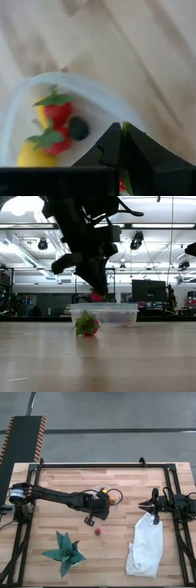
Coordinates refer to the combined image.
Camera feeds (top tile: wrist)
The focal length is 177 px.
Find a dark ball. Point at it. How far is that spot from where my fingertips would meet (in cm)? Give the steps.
Where the fingertips would meet: pixel (122, 130), depth ≈ 11.0 cm
Dark ball: pixel (78, 129), depth ≈ 18.4 cm
Ahead = object depth − fingertip depth = 18.4 − 11.0 = 7.4 cm
Right of the fingertips ≈ -3.9 cm
Down from the fingertips ≈ 1.2 cm
Total distance = √(ahead² + right² + down²) = √(7.4² + (-3.9)² + 1.2²) = 8.5 cm
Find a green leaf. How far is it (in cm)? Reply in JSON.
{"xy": [125, 130], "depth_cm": 9.6}
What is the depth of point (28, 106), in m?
0.242
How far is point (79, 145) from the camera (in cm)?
20.9
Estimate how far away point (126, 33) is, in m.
0.180
